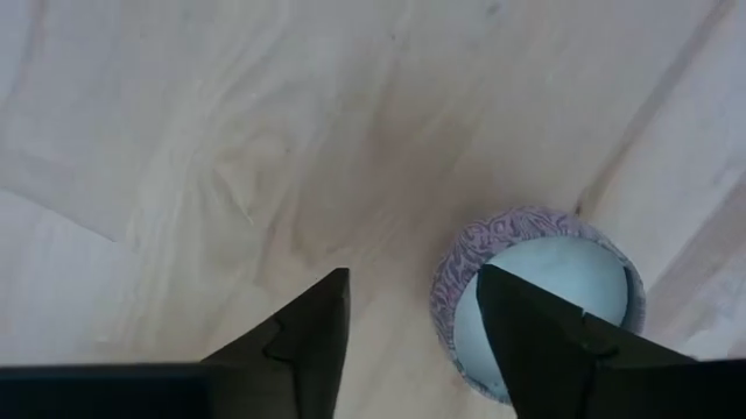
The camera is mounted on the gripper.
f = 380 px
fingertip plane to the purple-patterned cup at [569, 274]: 0.7 cm
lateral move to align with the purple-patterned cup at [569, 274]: right 5.0 cm
